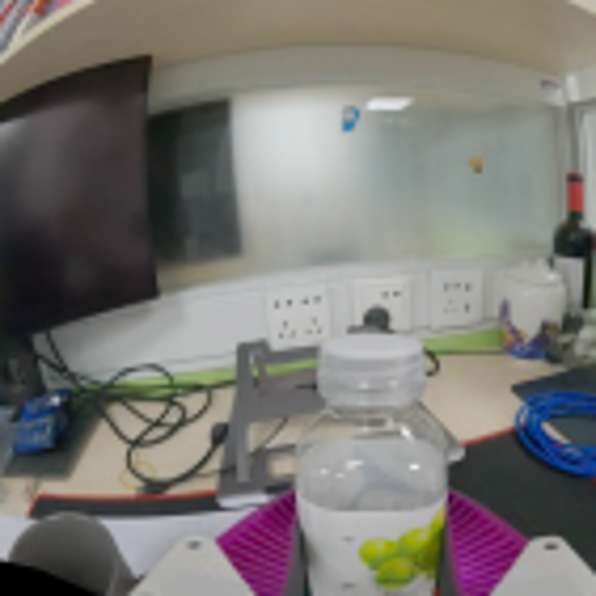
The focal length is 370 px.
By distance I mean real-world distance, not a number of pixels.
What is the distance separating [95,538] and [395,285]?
0.455m

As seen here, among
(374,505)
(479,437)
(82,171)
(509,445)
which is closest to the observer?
(374,505)

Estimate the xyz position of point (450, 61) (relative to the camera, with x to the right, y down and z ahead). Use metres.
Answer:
(0.202, -0.365, 0.433)

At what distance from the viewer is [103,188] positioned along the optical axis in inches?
15.16

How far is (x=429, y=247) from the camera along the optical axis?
0.519m

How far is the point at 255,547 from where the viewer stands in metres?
0.091

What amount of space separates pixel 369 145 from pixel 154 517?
0.509m

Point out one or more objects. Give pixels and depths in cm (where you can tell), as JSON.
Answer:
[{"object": "clear plastic water bottle", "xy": [374, 505]}, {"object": "dark monitor", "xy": [23, 230]}, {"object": "desk", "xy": [192, 462], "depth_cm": 35.6}, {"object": "coiled blue cable", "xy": [572, 424]}]

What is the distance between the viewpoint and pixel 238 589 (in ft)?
0.224

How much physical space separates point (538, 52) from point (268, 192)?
1.476 ft

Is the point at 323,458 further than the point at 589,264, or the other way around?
the point at 589,264

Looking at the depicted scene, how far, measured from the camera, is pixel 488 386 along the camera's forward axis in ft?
1.361

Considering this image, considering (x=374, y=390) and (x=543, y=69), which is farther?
(x=543, y=69)

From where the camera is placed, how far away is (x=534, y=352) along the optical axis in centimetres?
43.1

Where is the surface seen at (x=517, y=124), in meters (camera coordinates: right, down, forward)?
(0.337, -0.299, 0.477)

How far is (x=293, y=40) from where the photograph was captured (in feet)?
1.306

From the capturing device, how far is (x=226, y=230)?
0.495m

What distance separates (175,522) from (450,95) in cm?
63.0
